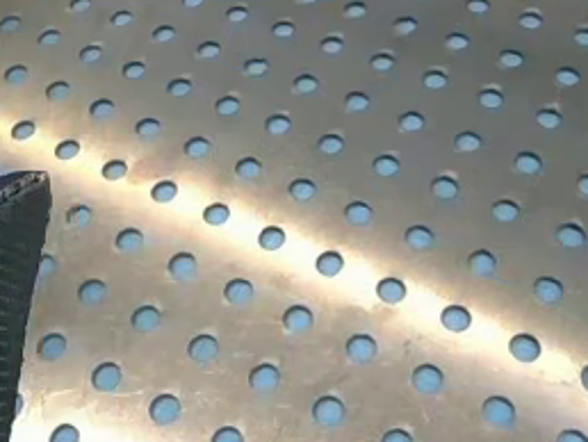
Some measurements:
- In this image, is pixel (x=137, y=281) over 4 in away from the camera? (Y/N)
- Y.
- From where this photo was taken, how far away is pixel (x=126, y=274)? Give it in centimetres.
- About 22.8 cm.
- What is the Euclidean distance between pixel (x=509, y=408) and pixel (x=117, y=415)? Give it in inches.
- Looks like 3.5 in.
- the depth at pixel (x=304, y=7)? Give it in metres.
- Pixel (x=304, y=7) sits about 0.278 m away.
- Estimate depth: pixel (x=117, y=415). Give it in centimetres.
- About 20.9 cm from the camera.
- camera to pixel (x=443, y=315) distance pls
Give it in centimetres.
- About 22.2 cm from the camera.
